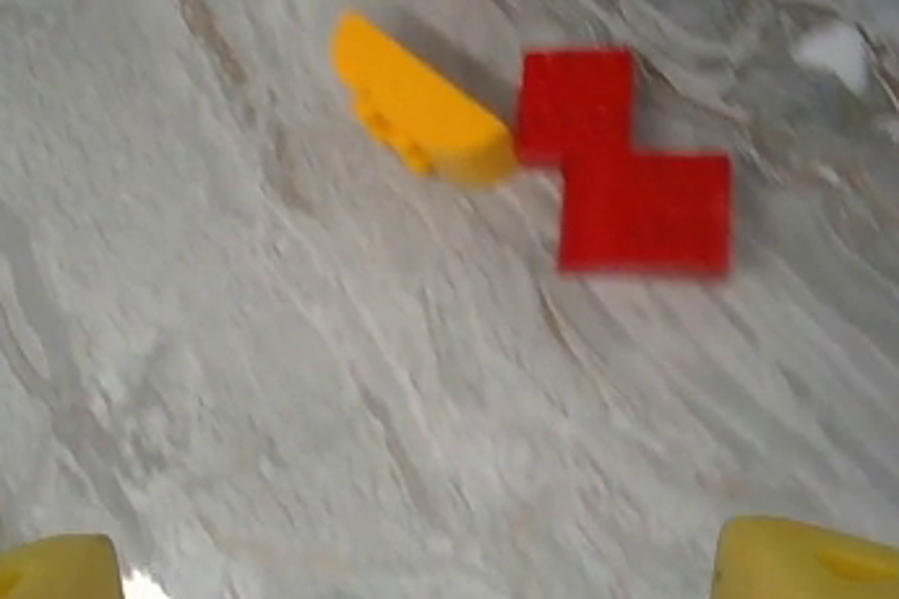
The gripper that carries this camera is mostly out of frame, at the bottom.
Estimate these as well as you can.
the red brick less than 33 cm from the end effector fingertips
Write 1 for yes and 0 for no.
1
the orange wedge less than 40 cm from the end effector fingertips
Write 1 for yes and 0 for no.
1
